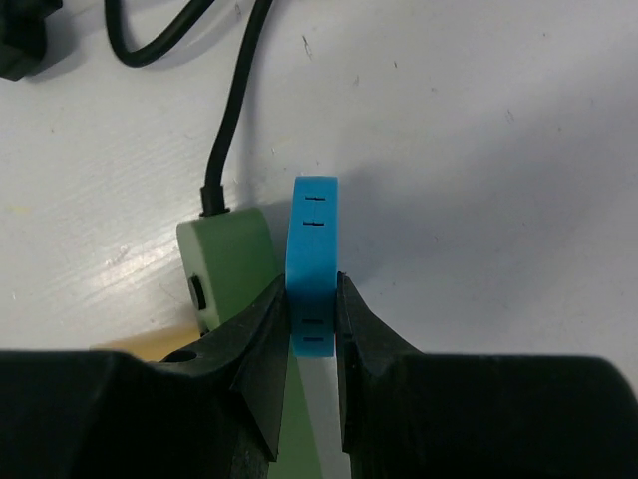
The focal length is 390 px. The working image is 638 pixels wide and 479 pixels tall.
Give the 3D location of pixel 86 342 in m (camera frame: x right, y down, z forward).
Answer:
(-0.131, 0.057, 0.210)

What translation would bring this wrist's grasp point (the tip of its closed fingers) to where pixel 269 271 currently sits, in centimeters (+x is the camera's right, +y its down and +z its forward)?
(-2.0, -0.3, 2.3)

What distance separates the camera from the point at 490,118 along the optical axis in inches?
7.35

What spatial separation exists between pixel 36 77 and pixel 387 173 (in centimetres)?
18.3

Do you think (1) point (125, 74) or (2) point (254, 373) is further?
(1) point (125, 74)

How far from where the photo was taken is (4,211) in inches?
8.05

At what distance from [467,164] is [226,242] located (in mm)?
119

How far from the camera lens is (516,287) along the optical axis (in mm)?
195

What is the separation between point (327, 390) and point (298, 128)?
0.445 feet

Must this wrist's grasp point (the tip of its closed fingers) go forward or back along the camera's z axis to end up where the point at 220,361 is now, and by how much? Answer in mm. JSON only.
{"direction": "back", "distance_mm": 77}

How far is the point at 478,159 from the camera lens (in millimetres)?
189

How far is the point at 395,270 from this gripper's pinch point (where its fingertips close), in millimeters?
62

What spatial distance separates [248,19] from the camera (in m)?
0.187

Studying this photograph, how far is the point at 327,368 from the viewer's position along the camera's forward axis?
0.673ft

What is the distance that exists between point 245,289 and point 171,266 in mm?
59

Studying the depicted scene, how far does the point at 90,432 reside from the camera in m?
0.033

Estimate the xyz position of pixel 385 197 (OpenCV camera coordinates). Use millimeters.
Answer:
(29, -20, 193)

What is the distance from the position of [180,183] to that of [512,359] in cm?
19.1

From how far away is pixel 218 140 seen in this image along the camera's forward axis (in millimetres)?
190

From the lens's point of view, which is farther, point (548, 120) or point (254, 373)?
point (548, 120)

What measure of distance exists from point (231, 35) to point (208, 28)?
0.012 m

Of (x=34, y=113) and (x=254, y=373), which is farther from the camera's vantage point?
(x=34, y=113)

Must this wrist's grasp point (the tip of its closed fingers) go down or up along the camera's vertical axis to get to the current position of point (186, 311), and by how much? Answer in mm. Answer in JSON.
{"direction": "down", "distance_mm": 21}

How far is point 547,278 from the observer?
0.194 meters

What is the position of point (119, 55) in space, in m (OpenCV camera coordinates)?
(-0.101, -0.088, 0.188)
